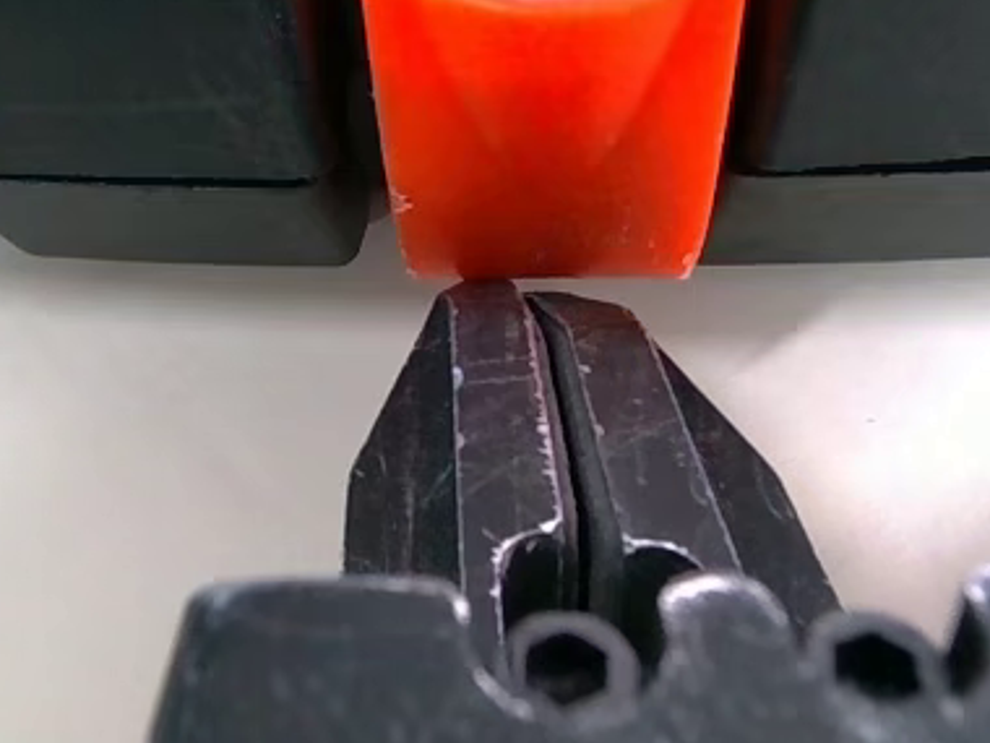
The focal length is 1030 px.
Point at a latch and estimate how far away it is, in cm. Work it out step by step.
Position in the image: (548, 116)
Edges: (374, 91), (736, 82)
Apparent span = sqrt((736 - 374)^2 + (91 - 82)^2) = 362 px
Real span ≈ 2.6 cm
Depth = focal length * real span / apparent span = 1030 * 2.6 / 362 = 7.4 cm
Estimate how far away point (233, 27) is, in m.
0.07
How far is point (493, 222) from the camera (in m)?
0.08
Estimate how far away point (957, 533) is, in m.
0.10
